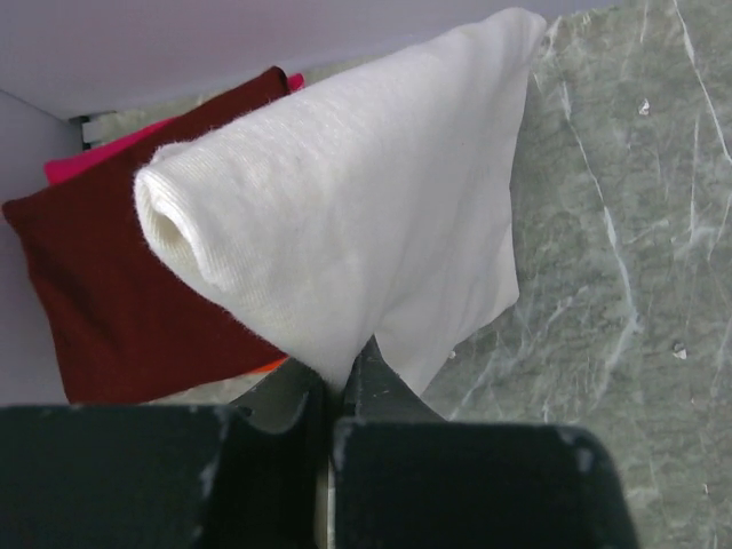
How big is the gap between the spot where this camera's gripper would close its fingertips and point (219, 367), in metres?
0.22

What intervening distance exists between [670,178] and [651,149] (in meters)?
0.03

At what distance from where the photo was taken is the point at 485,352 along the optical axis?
0.38 metres

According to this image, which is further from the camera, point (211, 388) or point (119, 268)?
point (211, 388)

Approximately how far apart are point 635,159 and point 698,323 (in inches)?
5.42

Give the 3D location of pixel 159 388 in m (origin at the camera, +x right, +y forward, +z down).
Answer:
(-0.159, 0.346, 0.086)

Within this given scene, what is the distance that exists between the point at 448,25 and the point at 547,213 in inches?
7.17

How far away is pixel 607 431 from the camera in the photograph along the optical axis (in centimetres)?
35.4

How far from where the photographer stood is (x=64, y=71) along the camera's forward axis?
39.5 cm

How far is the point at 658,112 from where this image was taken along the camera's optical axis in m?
0.35

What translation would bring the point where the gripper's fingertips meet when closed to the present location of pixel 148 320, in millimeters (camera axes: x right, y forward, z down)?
(-163, 199, 16)

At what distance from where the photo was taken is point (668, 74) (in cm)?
35.5

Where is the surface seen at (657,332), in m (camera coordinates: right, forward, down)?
(0.231, 0.350, 0.043)

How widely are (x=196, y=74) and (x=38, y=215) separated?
7.39 inches

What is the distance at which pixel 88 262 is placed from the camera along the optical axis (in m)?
0.36

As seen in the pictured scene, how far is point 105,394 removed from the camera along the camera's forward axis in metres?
0.35

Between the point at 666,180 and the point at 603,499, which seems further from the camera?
the point at 666,180

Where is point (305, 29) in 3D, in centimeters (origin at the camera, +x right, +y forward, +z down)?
(-4.9, 37.1, -20.7)

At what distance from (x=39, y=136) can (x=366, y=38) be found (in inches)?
13.57

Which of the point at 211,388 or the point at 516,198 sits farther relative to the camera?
the point at 211,388

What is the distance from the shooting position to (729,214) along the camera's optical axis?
34.3 centimetres

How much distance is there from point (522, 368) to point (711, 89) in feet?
0.87

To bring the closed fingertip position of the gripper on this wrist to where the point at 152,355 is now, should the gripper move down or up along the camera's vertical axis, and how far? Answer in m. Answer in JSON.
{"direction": "down", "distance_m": 0.043}

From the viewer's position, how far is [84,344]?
35.6 centimetres

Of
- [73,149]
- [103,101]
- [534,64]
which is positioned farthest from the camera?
[73,149]

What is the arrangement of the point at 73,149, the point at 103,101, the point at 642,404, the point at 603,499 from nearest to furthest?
the point at 603,499 → the point at 642,404 → the point at 103,101 → the point at 73,149

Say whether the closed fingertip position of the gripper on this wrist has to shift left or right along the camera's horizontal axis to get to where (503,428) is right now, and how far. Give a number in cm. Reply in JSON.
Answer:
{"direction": "right", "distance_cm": 1.6}
